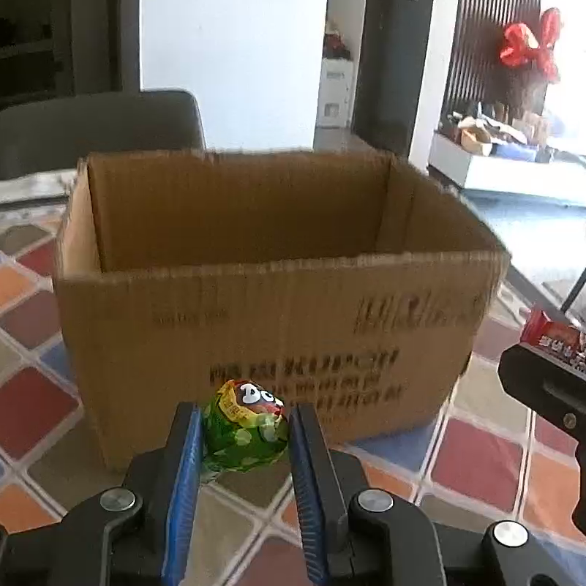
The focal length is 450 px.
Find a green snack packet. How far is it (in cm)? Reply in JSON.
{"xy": [243, 420], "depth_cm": 11.5}
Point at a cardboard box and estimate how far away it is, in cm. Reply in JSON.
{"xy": [337, 282], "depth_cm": 19.4}
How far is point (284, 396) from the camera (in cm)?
23.8
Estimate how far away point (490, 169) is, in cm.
211.8
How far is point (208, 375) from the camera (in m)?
0.216
